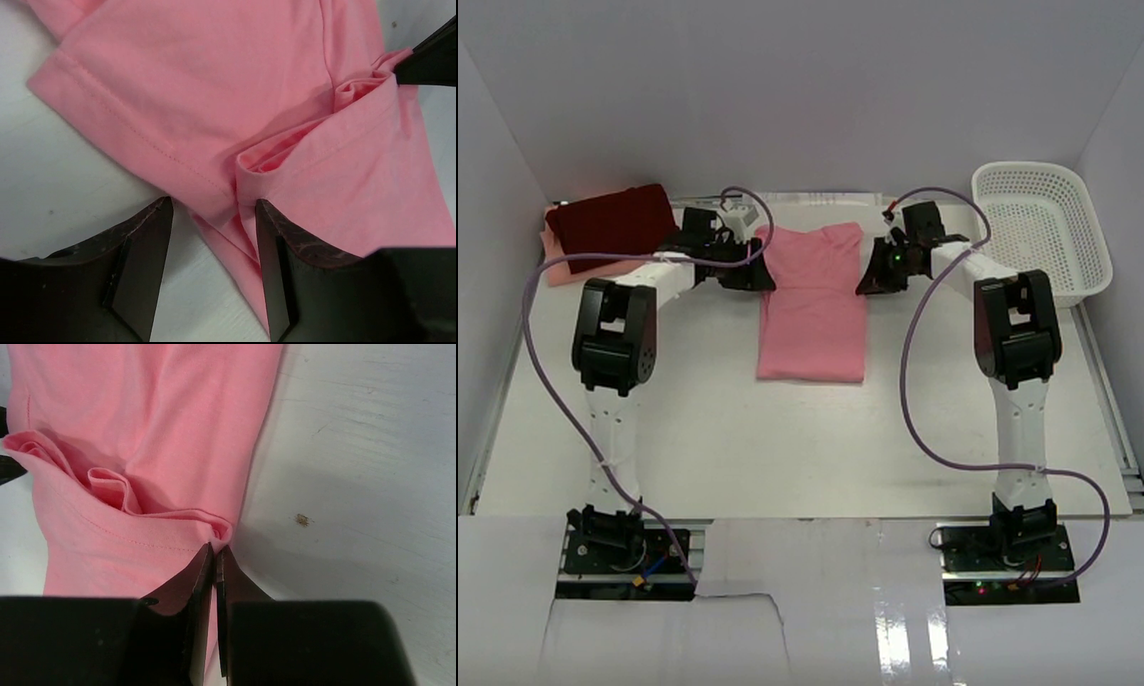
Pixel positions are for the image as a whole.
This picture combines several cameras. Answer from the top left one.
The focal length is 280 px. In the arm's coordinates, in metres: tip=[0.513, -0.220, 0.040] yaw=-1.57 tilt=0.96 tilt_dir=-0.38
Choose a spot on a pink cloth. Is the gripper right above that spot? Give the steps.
Pink cloth: at (214, 92)
Where the gripper would land: (211, 204)
Gap right in the picture ≈ 0.001 m
Gap up in the picture ≈ 0.059 m
Picture right, in the arm's axes = (cos(yaw), sin(yaw)) = (cos(-1.57), sin(-1.57)) = (0.001, -1.000)
Picture up, in the arm's axes = (-sin(yaw), cos(yaw)) = (1.000, 0.001)
Move = gap right × picture right + gap up × picture up = 0.001 × (0.001, -1.000) + 0.059 × (1.000, 0.001) = (0.059, -0.001) m
Goal = tip + move = (0.513, -0.220) + (0.059, -0.001) = (0.572, -0.221) m
Distance to move = √(0.059² + (-0.001)²) = 0.059 m
Lined up (within 0.02 m)? 0.059 ≥ 0.02, so no
